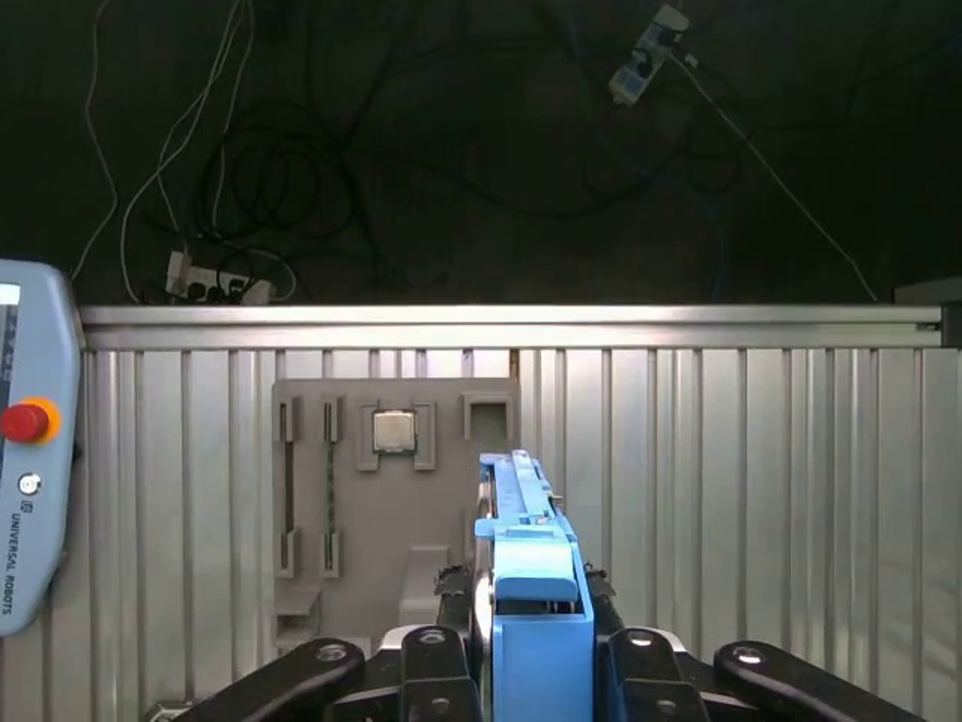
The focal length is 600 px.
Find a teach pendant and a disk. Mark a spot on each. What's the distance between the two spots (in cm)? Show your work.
Teach pendant: at (30, 452), depth ≈ 45.9 cm
Disk: at (529, 579), depth ≈ 12.5 cm
Offset across the image ≈ 36.3 cm
Depth offset = 45.9 − 12.5 = 33.4 cm
Total distance = √(offset across the image² + depth offset²) = √(36.3² + 33.4²) = 49.3 cm
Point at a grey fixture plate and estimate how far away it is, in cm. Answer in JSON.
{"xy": [394, 504], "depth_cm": 49.7}
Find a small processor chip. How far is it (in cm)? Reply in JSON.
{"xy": [396, 432], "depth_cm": 48.5}
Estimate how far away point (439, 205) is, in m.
1.319
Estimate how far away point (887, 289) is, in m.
1.351
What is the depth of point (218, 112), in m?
1.315
